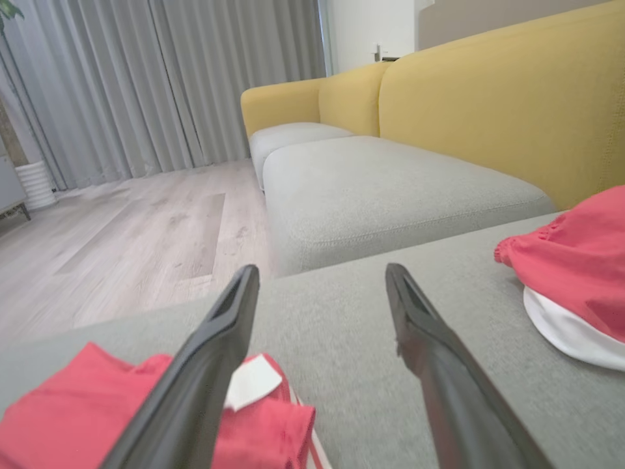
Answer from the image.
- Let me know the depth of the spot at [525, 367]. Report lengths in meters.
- 0.202 meters
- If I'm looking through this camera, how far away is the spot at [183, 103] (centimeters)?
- 320.9 centimeters
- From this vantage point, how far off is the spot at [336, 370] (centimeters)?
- 22.6 centimeters
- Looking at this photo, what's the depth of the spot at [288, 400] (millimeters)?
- 188 millimeters
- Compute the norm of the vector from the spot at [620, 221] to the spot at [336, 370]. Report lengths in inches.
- 9.4 inches
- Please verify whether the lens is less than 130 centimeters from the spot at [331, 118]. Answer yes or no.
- No
